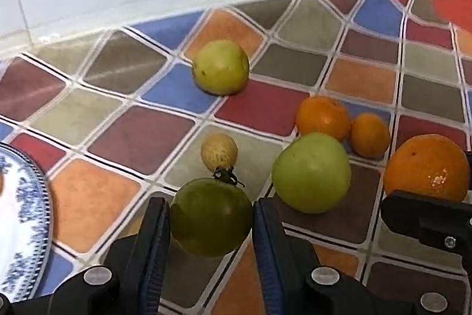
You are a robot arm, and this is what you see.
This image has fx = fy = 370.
Operator: Which of the dark green tomato at (209, 214) or the small orange at (430, 166) would come nearer the other if slid rightward in the camera's view?
Robot: The dark green tomato
Operator: Does a tool sliding straight from the small orange at (430, 166) to the dark green tomato at (209, 214) move toward the image's right edge?
Robot: No
